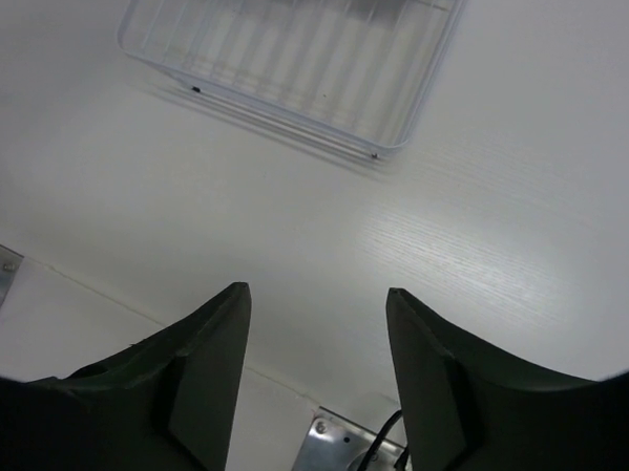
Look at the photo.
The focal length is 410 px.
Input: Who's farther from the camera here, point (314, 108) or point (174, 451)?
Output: point (314, 108)
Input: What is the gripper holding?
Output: The gripper isn't holding anything.
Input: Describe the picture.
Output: A robot gripper's two black fingers are open above a pale surface, with a whitish wire rack near the top and metal plates and a black cable near the bottom.
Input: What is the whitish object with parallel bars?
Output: It looks like a wire rack, possibly a dish rack.
